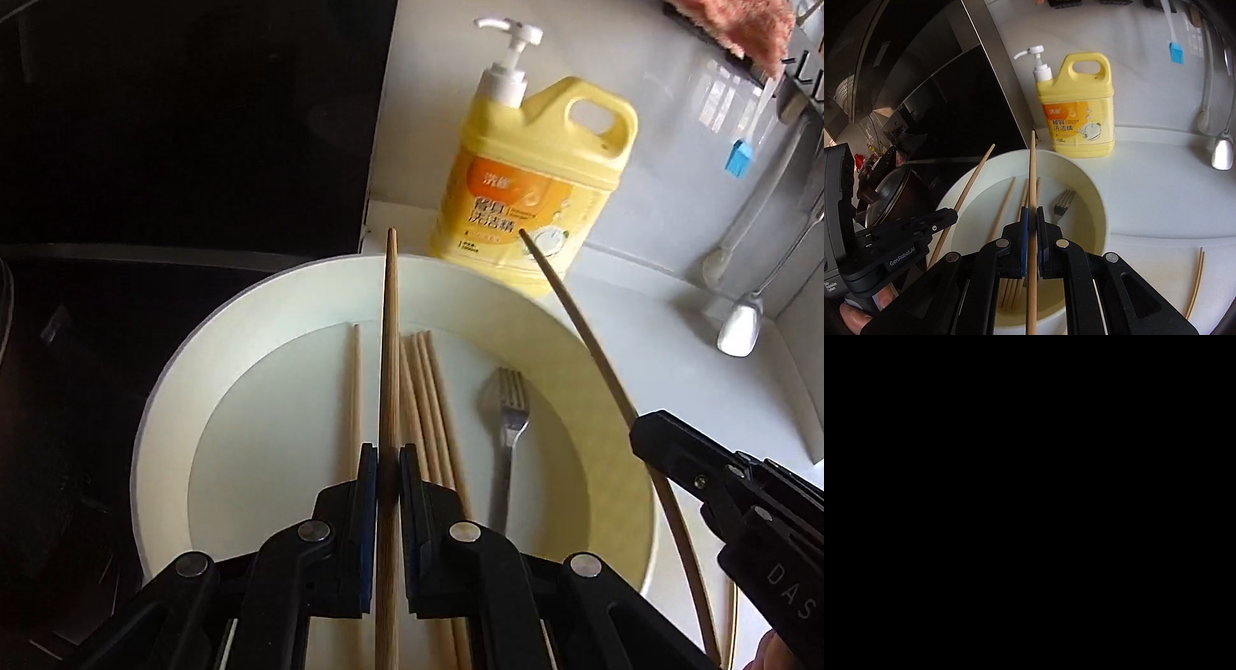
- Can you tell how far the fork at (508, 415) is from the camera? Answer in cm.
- 25.2 cm.
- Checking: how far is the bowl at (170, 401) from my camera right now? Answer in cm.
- 17.4 cm.
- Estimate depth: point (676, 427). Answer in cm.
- 11.7 cm.
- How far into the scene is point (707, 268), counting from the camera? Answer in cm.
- 42.1 cm.
